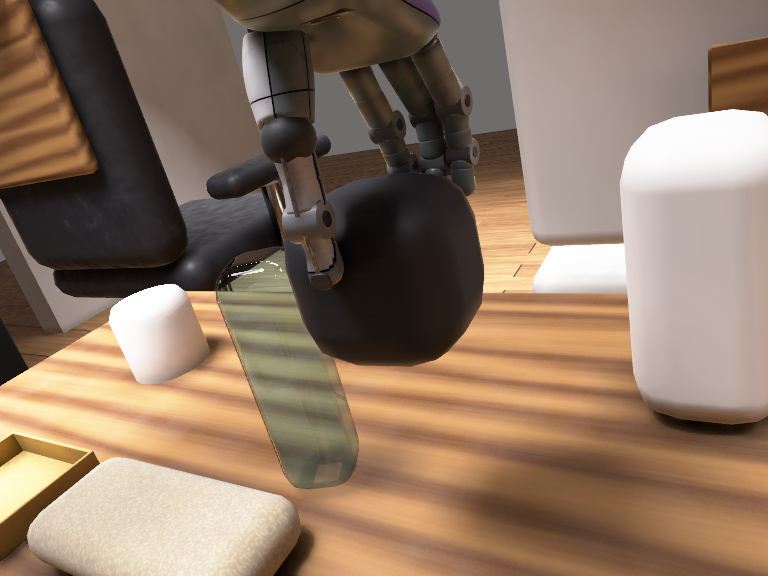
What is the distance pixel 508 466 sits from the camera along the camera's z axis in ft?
1.294

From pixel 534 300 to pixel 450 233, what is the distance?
0.374 meters

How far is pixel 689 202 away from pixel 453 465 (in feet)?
0.757

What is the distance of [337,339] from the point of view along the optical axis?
27.3 cm

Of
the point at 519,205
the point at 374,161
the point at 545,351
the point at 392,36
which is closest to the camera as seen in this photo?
the point at 392,36

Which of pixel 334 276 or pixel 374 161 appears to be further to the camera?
pixel 374 161

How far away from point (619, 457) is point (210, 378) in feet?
1.375

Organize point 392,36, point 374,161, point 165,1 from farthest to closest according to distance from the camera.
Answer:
point 374,161, point 165,1, point 392,36

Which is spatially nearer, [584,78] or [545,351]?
[545,351]

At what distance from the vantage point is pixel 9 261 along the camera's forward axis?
3.158 meters

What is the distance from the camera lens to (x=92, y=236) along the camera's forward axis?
153.5 centimetres

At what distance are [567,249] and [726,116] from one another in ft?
3.403

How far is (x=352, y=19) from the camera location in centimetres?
22.7

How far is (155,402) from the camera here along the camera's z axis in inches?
23.49

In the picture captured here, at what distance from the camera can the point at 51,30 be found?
1.267m

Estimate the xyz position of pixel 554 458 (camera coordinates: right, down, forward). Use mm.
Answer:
(117, 117, 391)

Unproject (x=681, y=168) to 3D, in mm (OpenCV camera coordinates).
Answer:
(162, -65, 311)

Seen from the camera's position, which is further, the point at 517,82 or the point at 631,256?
the point at 517,82

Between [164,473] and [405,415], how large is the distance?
0.190 metres

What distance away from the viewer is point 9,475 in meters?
0.526

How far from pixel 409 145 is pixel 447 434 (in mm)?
5967

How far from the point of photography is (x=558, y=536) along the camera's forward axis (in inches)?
13.14

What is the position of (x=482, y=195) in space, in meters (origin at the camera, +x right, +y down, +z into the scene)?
(0.656, -0.616, 3.792)
